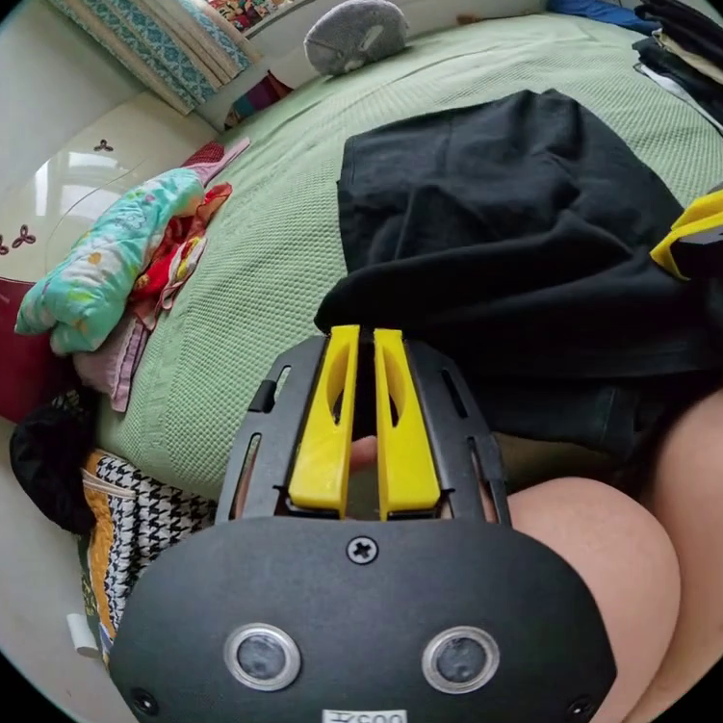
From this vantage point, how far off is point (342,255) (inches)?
That's 9.6 in.

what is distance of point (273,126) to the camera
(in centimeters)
It's roughly 66.1 cm from the lens.

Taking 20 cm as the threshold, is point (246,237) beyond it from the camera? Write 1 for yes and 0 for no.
1

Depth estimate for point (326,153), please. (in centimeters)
It's roughly 33.4 cm from the lens.

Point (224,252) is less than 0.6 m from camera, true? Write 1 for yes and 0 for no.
1

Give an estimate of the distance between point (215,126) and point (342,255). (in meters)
That's roughly 1.738 m.

